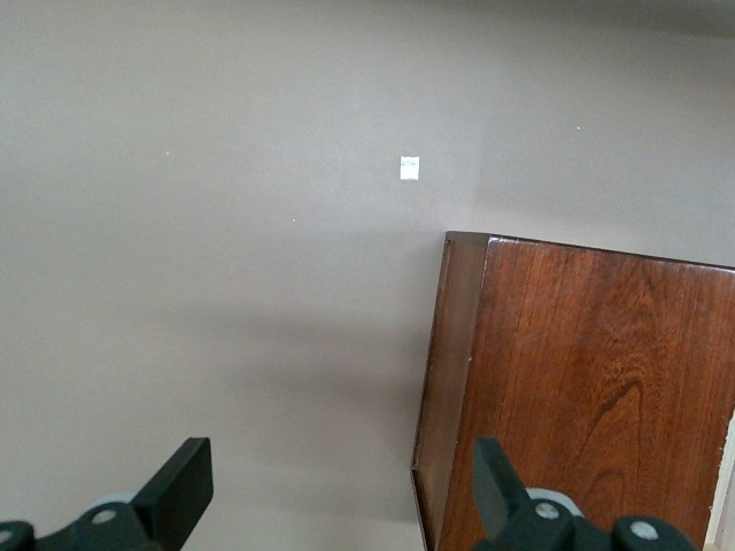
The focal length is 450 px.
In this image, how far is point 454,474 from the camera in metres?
0.410

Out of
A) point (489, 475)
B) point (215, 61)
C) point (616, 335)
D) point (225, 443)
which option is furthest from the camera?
point (225, 443)

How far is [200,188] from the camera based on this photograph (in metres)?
0.581

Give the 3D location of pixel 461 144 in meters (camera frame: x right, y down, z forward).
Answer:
(0.118, -0.179, 0.582)

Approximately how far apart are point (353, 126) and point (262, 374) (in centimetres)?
35.5

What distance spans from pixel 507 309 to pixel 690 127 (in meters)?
0.428

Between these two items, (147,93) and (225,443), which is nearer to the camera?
(147,93)

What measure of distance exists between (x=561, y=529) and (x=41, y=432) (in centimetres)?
73.8

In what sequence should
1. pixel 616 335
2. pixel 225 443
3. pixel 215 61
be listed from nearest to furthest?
1. pixel 616 335
2. pixel 215 61
3. pixel 225 443

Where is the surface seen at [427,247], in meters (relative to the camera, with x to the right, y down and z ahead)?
(0.076, -0.045, 0.597)

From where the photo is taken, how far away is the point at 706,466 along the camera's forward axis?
0.417 meters

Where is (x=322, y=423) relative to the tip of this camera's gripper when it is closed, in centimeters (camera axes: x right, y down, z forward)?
(-5.8, 13.7, 45.9)

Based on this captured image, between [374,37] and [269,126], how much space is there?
0.176m

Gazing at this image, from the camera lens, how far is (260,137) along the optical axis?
575mm

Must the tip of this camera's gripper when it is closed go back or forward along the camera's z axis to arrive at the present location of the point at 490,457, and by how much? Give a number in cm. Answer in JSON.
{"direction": "back", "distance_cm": 3.3}

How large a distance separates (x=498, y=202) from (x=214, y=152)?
1.246ft

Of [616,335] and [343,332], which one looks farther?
[343,332]

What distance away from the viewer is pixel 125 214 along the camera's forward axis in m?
0.583

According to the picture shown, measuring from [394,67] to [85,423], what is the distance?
25.18 inches

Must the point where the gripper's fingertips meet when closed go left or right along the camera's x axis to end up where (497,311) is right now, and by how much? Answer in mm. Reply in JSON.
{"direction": "right", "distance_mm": 122}

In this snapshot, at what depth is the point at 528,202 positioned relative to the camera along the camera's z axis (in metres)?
0.594

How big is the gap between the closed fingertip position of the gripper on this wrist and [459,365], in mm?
281

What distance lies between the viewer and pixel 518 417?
0.405 m

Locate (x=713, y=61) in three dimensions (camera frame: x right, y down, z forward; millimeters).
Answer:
(446, -286, 577)

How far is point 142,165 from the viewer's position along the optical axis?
57.6cm

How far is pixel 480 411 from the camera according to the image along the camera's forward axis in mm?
403
